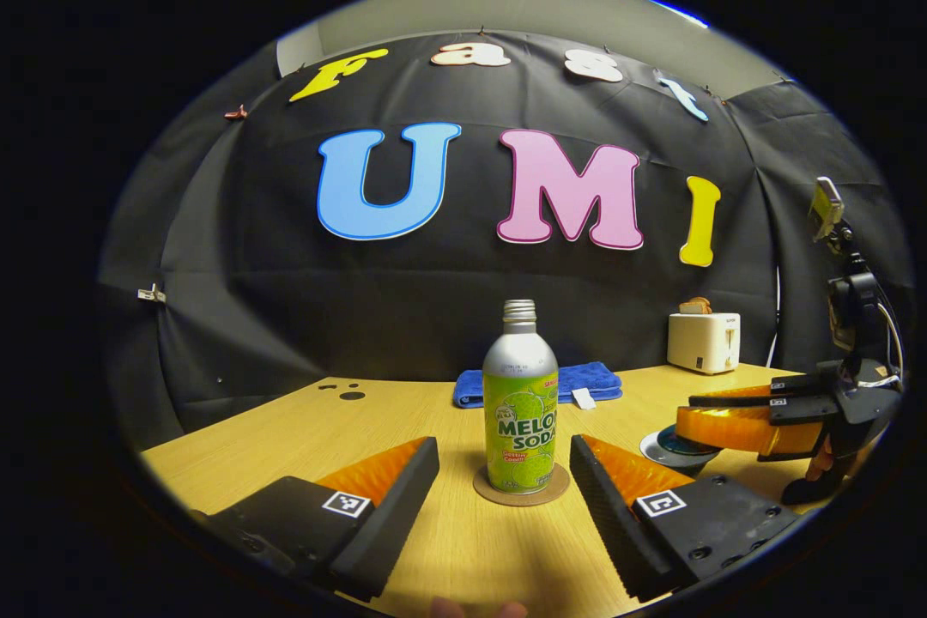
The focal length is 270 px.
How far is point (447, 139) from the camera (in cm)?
44.4
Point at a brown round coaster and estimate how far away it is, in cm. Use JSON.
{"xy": [560, 477], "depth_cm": 20.2}
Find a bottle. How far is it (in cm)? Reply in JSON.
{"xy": [522, 363], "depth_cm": 18.2}
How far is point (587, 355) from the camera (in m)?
0.537
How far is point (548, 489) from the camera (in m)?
0.188
